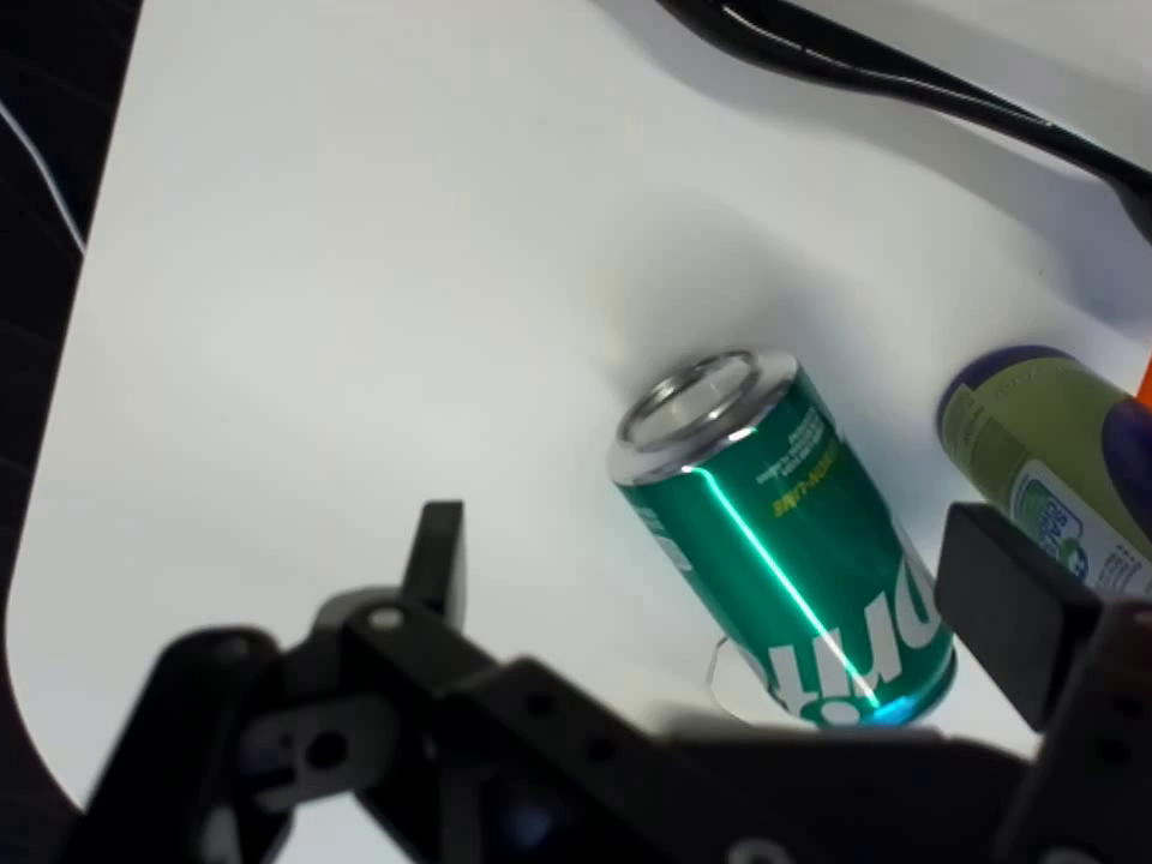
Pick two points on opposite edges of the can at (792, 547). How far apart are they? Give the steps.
Real size ≈ 5.9 cm
Opposite edges: (707, 608), (876, 488)
Size in the image = √((876 - 707)² + (608 - 488)²) = 207 px
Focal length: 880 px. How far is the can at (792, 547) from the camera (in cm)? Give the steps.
Depth = focal length · real size / size in the image = 880 · 5.9 / 207 = 25.1 cm
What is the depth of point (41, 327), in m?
0.998
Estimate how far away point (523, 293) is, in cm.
30.0
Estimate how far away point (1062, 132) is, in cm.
25.5
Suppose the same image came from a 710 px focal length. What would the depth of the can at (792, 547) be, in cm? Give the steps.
Depth = focal length · real size / size in the image = 710 · 5.9 / 207 = 20.2 cm
